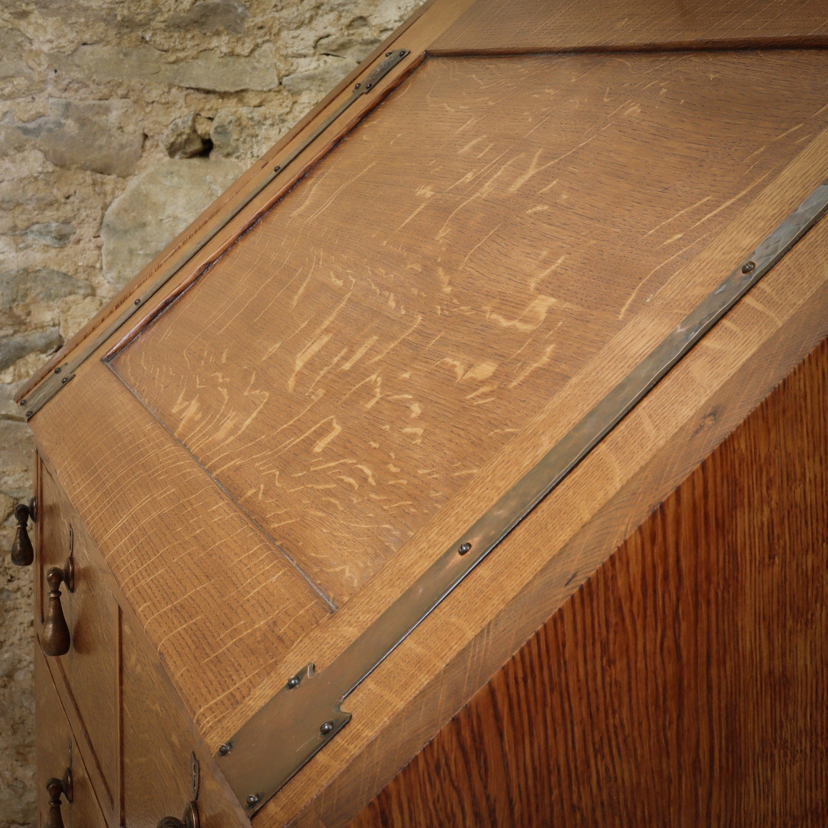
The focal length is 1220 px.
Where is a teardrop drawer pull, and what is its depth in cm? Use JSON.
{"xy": [55, 611], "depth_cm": 79.5}
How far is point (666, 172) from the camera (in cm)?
63.9
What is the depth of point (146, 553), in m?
0.655
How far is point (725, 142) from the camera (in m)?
0.630
